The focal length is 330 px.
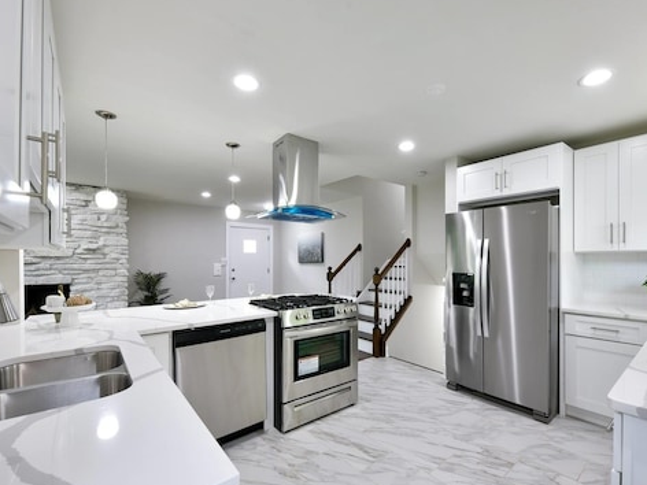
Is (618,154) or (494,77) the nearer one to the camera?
(494,77)

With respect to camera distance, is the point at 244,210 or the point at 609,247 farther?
the point at 244,210

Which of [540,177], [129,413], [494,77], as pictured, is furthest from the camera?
[540,177]

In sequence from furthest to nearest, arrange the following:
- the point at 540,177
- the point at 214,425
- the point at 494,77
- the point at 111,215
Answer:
the point at 111,215
the point at 540,177
the point at 214,425
the point at 494,77

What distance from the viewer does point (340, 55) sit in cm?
177

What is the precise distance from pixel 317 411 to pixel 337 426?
204 millimetres

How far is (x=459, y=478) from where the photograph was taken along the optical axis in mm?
1811

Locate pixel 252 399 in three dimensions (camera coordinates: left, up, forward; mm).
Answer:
(502, -1157, 2397)

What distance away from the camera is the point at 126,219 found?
5493 mm

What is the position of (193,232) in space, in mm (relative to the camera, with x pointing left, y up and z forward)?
(2477, 175, 6681)

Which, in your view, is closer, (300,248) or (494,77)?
(494,77)

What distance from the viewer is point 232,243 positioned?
23.3 ft

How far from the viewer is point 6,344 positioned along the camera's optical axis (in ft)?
5.43

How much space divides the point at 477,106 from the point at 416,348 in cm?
296

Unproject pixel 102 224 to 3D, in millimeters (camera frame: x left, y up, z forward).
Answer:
(3250, 252, 5223)

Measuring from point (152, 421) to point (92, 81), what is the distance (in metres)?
2.14

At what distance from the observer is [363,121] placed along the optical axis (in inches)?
100

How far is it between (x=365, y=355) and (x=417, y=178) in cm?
252

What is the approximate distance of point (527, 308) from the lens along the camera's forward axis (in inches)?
99.7

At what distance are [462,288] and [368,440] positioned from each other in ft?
5.21

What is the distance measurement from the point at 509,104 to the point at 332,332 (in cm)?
215

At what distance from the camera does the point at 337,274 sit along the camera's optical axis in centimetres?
583

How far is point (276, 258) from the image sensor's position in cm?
770
